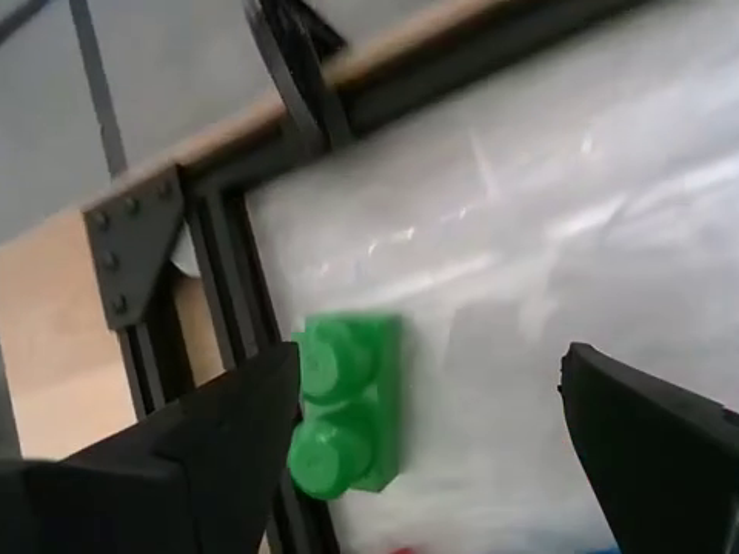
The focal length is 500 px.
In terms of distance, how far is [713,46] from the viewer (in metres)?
0.163

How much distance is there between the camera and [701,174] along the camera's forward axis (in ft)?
0.539

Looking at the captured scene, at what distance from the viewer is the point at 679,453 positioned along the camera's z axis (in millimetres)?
67

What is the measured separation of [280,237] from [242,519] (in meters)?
0.163

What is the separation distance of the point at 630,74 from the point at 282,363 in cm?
15.9

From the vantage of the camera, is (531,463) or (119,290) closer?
(531,463)

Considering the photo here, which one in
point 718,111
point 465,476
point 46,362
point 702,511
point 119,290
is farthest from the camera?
point 46,362

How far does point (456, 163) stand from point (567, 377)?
118 mm

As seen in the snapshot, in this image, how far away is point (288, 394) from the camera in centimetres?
9.7

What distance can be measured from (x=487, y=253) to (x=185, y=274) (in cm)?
14.1

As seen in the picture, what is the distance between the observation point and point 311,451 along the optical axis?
0.180m

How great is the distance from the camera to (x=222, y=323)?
216 mm

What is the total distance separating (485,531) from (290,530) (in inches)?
3.19

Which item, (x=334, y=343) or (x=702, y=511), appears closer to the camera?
(x=702, y=511)

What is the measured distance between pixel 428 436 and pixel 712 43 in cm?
17.0

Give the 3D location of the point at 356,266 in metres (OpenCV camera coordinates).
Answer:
(-0.006, -0.004, 0.215)

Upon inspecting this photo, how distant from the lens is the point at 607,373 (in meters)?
0.085

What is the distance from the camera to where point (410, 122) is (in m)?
0.204

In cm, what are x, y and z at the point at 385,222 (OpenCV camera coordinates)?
(0.7, -2.3, 21.0)

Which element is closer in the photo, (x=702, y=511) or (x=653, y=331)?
(x=702, y=511)

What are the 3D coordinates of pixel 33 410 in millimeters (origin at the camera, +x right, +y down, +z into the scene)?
(-202, 80, 296)

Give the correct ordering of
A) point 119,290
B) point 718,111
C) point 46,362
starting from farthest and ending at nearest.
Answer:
1. point 46,362
2. point 119,290
3. point 718,111

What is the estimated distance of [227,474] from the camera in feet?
0.232
